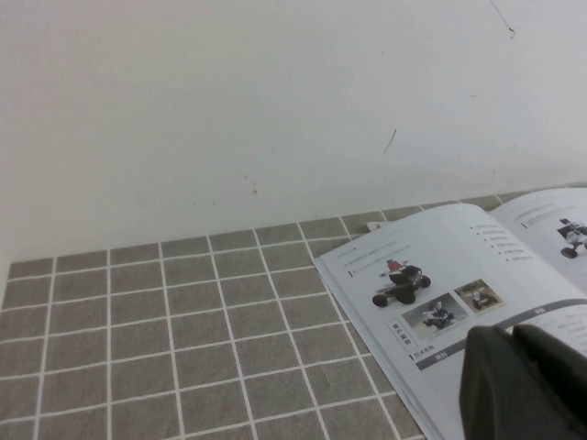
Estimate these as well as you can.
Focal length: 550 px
At what distance from the camera does the spot at pixel [404, 282] appear?
503 millimeters
need distance the spot at pixel [353, 366] to the spot at pixel [415, 170]
257 millimeters
I'd like the distance from the camera to the spot at pixel [415, 170].
613 millimeters
